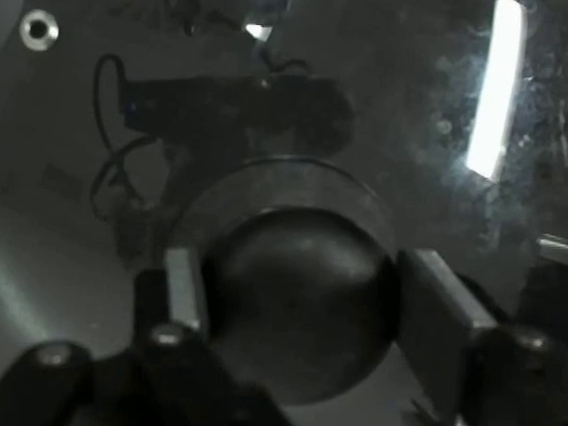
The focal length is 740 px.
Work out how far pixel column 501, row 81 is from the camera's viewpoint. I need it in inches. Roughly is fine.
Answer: The depth is 8 inches.
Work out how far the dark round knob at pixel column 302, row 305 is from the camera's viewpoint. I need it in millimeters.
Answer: Roughly 161 millimeters from the viewpoint.
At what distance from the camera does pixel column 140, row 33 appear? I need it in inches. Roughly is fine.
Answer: 7 inches or so.
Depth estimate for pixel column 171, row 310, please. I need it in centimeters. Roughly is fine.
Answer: 14 centimeters, roughly.
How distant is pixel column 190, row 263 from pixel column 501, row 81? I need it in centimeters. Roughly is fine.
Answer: Around 10 centimeters, point to point.
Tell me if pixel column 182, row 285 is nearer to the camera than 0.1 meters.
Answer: nope
